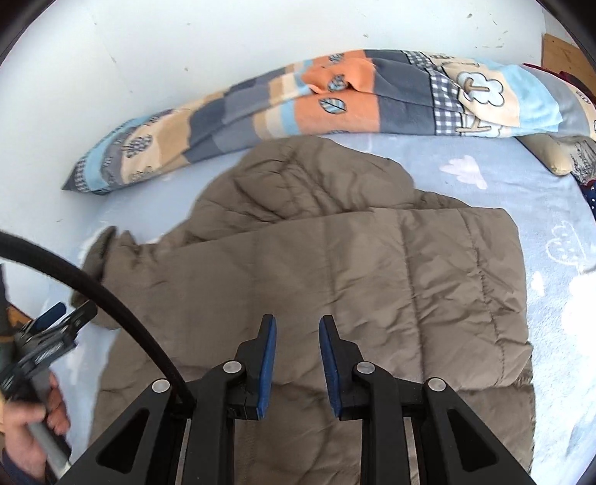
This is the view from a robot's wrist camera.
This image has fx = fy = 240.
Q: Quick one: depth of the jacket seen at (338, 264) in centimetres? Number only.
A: 19.8
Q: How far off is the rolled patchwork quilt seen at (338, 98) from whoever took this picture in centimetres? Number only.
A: 41.2
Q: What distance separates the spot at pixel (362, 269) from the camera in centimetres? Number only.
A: 19.3
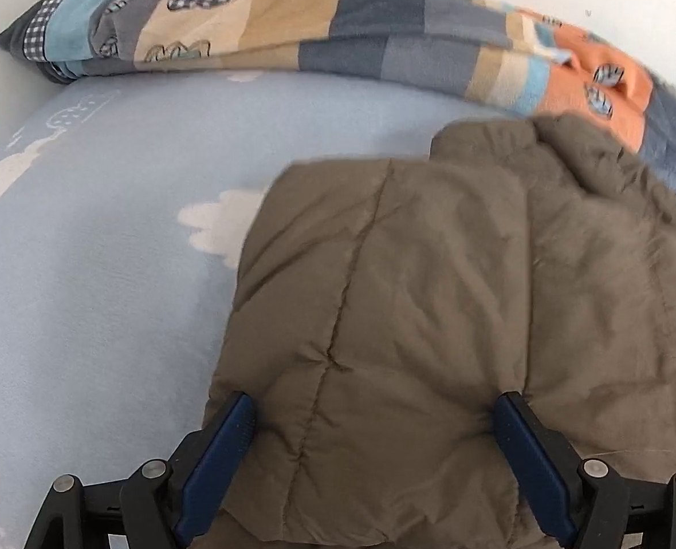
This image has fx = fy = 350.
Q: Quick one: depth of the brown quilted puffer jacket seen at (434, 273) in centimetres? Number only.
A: 12.3
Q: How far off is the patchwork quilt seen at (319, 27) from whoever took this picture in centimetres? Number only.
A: 36.5
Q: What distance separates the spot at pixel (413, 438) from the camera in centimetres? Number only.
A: 9.3
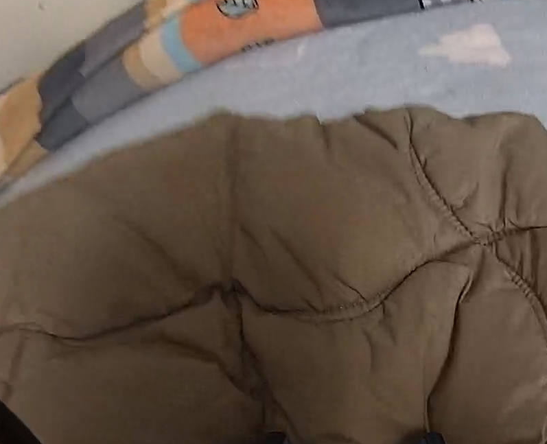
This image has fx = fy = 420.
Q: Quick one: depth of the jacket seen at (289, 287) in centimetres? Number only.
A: 13.0
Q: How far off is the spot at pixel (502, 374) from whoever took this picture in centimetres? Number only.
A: 9.9
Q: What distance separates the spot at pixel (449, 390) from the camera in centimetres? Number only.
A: 10.5
